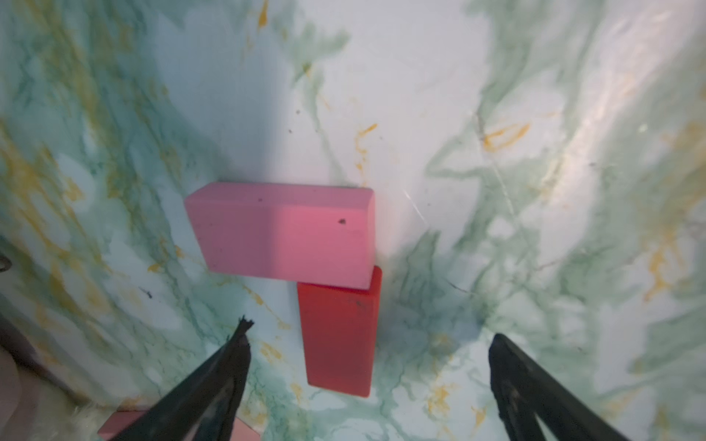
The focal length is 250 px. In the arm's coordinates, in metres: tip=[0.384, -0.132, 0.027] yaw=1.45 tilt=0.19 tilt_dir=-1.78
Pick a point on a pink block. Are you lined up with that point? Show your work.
Pink block: pixel (282, 232)
Spot straight below the gripper: (365, 344)
Offset right in the image ~ -0.027 m
Offset up in the image ~ 0.047 m
Image right, in the arm's axes = (cos(yaw), sin(yaw)) = (cos(1.45), sin(1.45)) = (0.121, 0.993)
Image up, in the arm's axes = (-sin(yaw), cos(yaw)) = (-0.993, 0.121)
Move = offset right * image right + offset up * image up = -0.027 * (0.121, 0.993) + 0.047 * (-0.993, 0.121) = (-0.050, -0.021) m
Goal = tip + move = (0.384, -0.132) + (-0.050, -0.021) = (0.334, -0.153) m
Distance to move = sqrt((-0.050)**2 + (-0.021)**2) = 0.054 m
Lined up (within 0.02 m)? 0.054 >= 0.02, so no
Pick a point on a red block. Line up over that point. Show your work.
Red block: pixel (338, 335)
Spot straight below the gripper: (365, 344)
Offset right in the image ~ -0.011 m
Offset up in the image ~ 0.003 m
Image right, in the arm's axes = (cos(yaw), sin(yaw)) = (cos(1.45), sin(1.45)) = (0.121, 0.993)
Image up, in the arm's axes = (-sin(yaw), cos(yaw)) = (-0.993, 0.121)
Move = offset right * image right + offset up * image up = -0.011 * (0.121, 0.993) + 0.003 * (-0.993, 0.121) = (-0.004, -0.011) m
Goal = tip + move = (0.384, -0.132) + (-0.004, -0.011) = (0.380, -0.143) m
Distance to move = sqrt((-0.004)**2 + (-0.011)**2) = 0.012 m
Lined up to begin with (within 0.02 m)? 0.012 < 0.02, so yes
